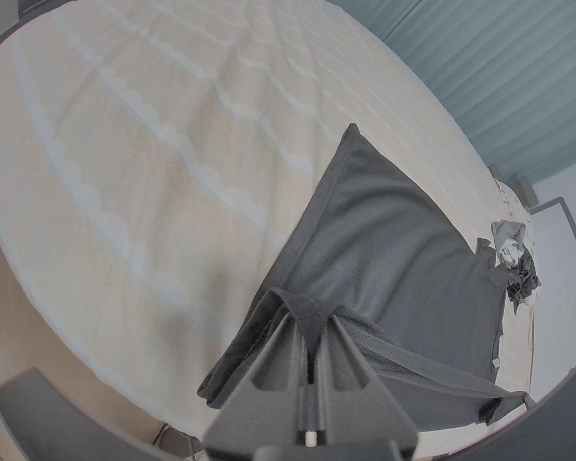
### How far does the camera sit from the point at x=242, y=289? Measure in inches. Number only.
5.2

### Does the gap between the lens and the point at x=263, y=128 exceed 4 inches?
Yes.

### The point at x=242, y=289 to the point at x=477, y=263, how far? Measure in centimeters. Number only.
45.6

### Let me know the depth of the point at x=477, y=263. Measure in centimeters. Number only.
30.5

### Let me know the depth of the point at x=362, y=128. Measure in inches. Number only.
10.3

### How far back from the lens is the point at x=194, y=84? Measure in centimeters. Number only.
15.7

